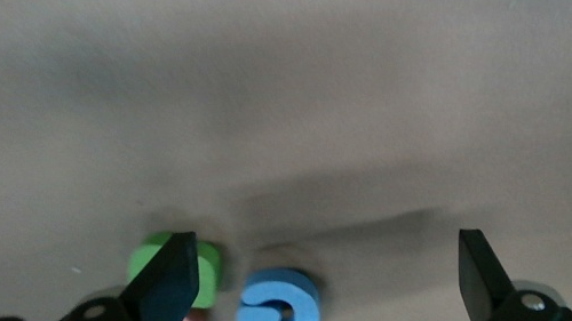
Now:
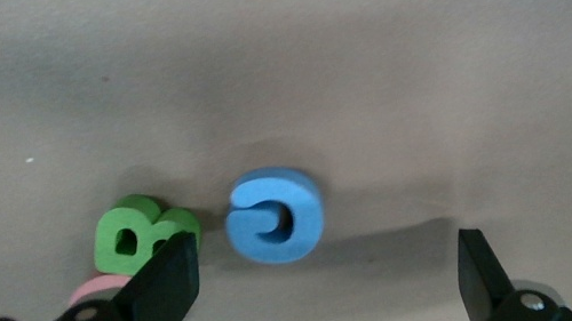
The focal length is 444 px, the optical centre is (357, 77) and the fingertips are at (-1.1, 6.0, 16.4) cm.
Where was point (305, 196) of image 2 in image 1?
[305, 296]
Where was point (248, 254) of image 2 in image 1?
out of view
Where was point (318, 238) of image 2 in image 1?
out of view
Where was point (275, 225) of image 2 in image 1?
[278, 320]
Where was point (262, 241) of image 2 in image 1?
out of view
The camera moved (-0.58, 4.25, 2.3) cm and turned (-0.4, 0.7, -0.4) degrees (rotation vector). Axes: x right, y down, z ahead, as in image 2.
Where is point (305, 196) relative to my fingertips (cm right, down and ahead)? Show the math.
In image 1: (305, 296)
Lens distortion: small
Without the rotation = (305, 296) rotated by (0.4, -0.7, 0.4) degrees = (298, 292)
Shift in y = 292 - 196 = 96 px
Pixels from centre = 292 - 77 = 215 px
Depth = (focal length × move down - pixels from centre × move ahead) / shift = (444 × 4.25 - 215 × 2.3) / 96 = (1887 - 494.5) / 96 = 1392.5 / 96 = 14.5 cm
Right of the camera = (x - centre x) × depth / focal length = (305 - 357) × 14.5 / 444 = -1.7 cm
Down from the camera = (y - centre y) × depth / focal length = (196 - 77) × 14.5 / 444 = 3.9 cm
From the fingertips = (right, down, depth) - fingertips = (-1.7, 3.9, 14.5) - (-1.1, 6.0, 16.4) = (-0.6, -2.1, -1.9) cm
Between the fingers? no
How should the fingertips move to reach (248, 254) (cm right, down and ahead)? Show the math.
In image 1: out of view, so can't triangulate
Estimated depth ≈ 14.6 cm
Right of the camera = (x - centre x) × depth / focal length = (248 - 357) × 14.6 / 444 = -3.6 cm
Down from the camera = (y - centre y) × depth / focal length = (254 - 77) × 14.6 / 444 = 5.8 cm
From the fingertips = (right, down, depth) - fingertips = (-3.6, 5.8, 14.6) - (-1.1, 6.0, 16.4) = (-2.5, -0.2, -1.8) cm
Between the fingers? maybe
